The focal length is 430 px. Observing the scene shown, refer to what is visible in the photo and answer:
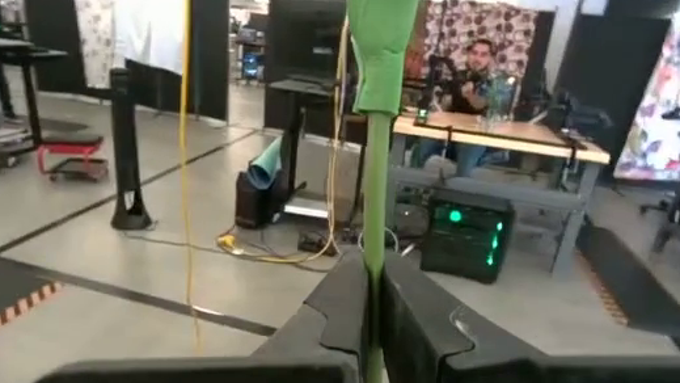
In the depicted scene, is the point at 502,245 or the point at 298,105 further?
the point at 298,105

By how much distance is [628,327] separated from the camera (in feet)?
7.054

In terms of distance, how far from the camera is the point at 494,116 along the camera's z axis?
2.701 m

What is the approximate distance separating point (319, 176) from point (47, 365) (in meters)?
2.271

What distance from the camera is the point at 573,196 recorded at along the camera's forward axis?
95.24 inches

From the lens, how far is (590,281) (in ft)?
8.349

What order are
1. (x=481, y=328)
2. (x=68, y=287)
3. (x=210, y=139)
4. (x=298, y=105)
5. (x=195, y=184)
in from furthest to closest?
(x=210, y=139) → (x=195, y=184) → (x=298, y=105) → (x=68, y=287) → (x=481, y=328)

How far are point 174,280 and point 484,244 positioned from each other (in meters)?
1.779

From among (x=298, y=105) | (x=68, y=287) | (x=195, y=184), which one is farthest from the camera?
(x=195, y=184)

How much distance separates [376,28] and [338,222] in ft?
9.568

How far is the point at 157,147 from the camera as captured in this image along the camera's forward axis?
14.663ft

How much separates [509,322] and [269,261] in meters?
1.383

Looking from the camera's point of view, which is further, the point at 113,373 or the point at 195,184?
the point at 195,184

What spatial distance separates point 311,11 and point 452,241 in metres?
1.704

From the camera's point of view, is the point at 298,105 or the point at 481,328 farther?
the point at 298,105

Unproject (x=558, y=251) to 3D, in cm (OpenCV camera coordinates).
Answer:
(132.7, 36.2, 258.0)

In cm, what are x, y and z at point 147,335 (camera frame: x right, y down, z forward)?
(-88.0, 65.5, 189.9)

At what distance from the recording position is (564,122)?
254.4 centimetres

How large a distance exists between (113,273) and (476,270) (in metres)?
2.091

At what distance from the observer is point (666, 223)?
2.992 metres

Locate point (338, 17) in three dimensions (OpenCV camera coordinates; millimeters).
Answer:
(-11, -1071, 2628)

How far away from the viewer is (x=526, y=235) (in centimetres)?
306.5

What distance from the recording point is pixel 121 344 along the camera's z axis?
182.9 centimetres
